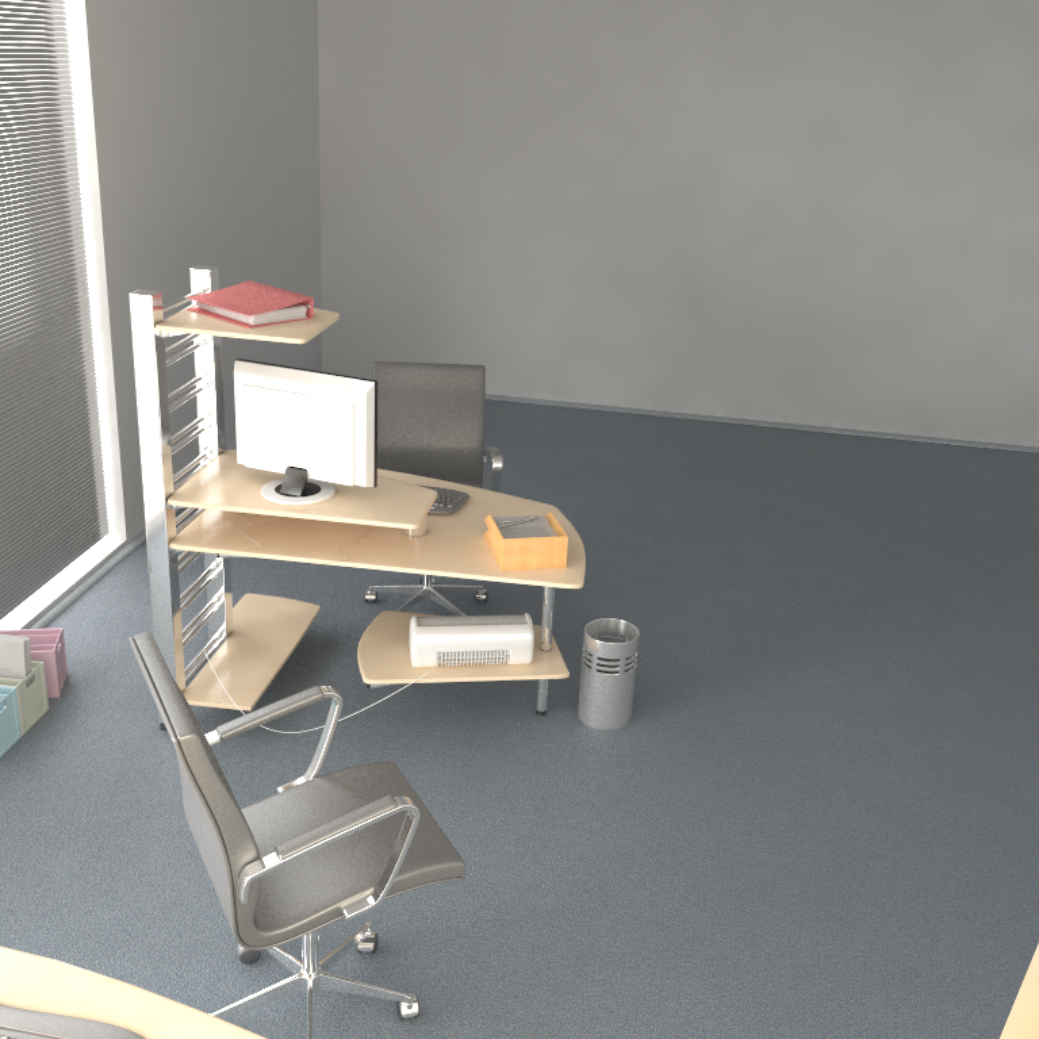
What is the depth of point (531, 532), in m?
4.143
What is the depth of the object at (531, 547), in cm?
419.4
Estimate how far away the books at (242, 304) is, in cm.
396.7
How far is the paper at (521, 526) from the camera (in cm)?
418.0
